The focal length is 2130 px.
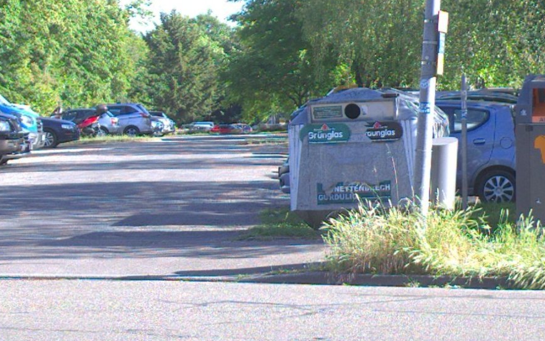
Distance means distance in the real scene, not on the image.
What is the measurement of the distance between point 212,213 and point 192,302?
990 cm

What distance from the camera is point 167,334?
14.5 meters

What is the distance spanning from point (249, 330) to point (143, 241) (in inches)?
372

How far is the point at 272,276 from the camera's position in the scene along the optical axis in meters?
20.6

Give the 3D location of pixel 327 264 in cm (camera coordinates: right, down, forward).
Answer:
(53, 91, 2054)

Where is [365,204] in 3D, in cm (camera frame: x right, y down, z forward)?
(103, 38, 2364)

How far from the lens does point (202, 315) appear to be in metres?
16.2

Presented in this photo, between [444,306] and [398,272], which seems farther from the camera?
[398,272]

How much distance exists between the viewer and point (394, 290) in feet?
62.6

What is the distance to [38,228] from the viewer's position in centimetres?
2610

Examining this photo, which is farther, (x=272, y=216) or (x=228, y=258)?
(x=272, y=216)

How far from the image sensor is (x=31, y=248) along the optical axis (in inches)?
932

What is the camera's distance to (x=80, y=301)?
17.7 m

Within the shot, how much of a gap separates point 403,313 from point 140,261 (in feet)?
20.5

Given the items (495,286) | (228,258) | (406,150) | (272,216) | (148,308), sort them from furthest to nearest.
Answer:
(272,216), (406,150), (228,258), (495,286), (148,308)

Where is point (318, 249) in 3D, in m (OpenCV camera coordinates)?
(0.48, 0.82, 22.34)

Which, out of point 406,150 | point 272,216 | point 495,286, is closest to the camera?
point 495,286

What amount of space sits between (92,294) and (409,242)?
330 cm

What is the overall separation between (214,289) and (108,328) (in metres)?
4.42

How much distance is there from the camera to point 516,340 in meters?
14.0

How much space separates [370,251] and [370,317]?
416cm

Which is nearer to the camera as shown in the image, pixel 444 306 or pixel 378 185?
pixel 444 306

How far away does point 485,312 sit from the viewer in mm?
16622
